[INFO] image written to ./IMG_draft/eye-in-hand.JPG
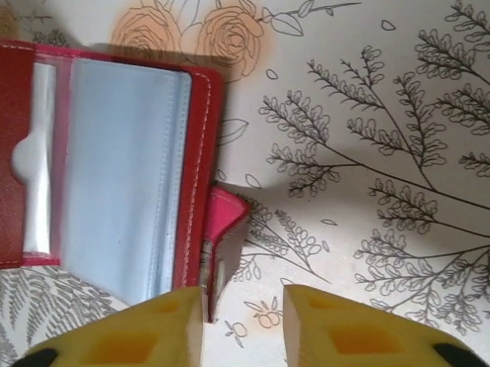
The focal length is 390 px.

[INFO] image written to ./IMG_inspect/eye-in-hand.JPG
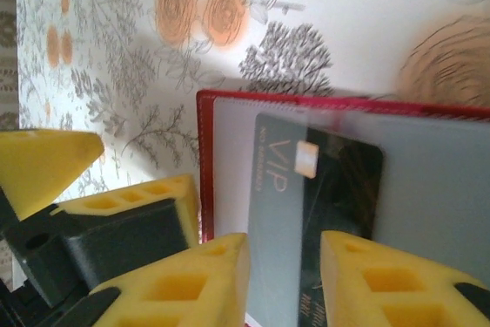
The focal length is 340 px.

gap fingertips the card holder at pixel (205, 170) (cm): 8
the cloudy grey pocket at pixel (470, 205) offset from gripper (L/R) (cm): 5 right
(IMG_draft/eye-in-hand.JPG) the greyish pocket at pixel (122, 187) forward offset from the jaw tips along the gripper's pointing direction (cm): 6
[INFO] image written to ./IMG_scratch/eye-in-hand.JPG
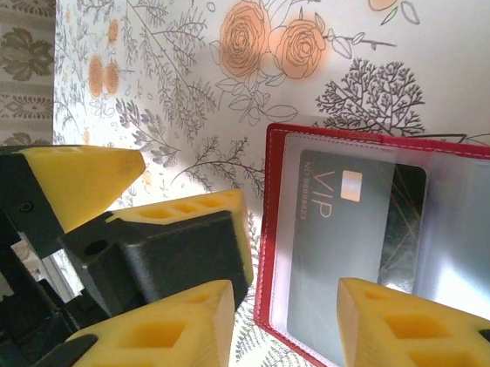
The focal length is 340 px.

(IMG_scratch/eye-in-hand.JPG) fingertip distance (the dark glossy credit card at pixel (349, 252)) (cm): 5
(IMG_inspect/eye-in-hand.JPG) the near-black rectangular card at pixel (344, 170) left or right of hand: right
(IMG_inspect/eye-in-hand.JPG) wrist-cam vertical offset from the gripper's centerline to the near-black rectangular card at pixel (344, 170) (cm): 1 up
